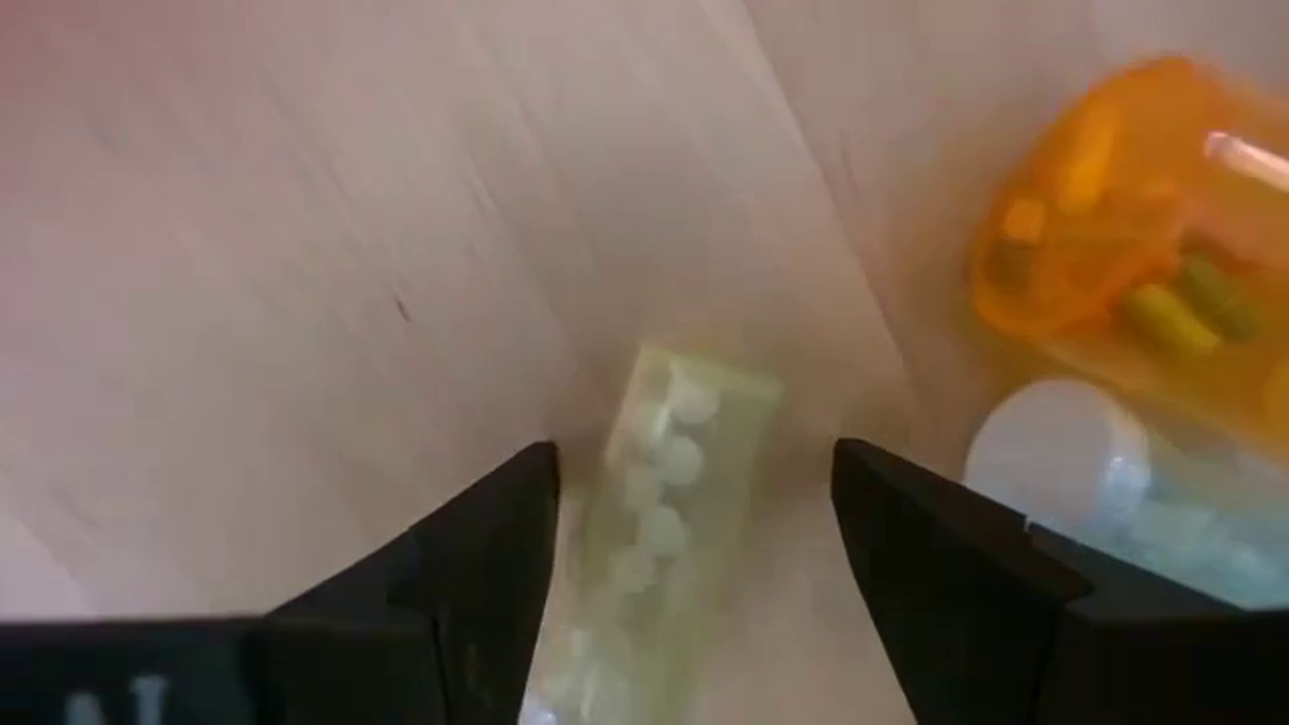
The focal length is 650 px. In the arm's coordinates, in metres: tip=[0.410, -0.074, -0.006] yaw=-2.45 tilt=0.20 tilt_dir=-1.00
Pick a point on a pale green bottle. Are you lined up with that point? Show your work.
Pale green bottle: pixel (655, 494)
Where the gripper would land: (706, 473)
Gap right in the picture ≈ -0.009 m
Gap up in the picture ≈ -0.003 m
Picture right, in the arm's axes = (cos(yaw), sin(yaw)) = (cos(-2.45), sin(-2.45)) = (-0.770, -0.638)
Picture up, in the arm's axes = (-sin(yaw), cos(yaw)) = (0.638, -0.770)
Move = gap right * picture right + gap up * picture up = -0.009 * (-0.770, -0.638) + (-0.003) * (0.638, -0.770) = (0.005, 0.008) m
New position = tip + move = (0.410, -0.074) + (0.005, 0.008) = (0.415, -0.066) m
Distance to move = sqrt(0.005^2 + 0.008^2) = 0.009 m
Lined up (within 0.02 m)? 0.009 < 0.02, so yes
